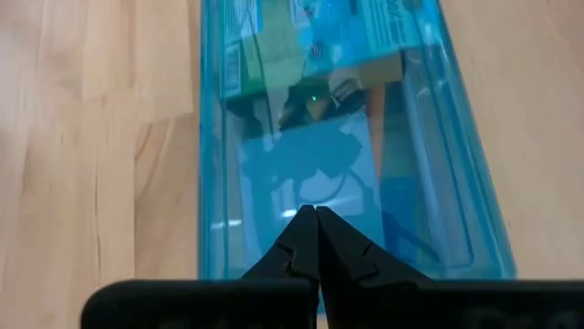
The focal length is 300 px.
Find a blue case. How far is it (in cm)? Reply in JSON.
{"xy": [315, 142], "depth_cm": 17.9}
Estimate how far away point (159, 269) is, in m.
0.178
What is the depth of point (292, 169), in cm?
17.7
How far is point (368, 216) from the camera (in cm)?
16.2
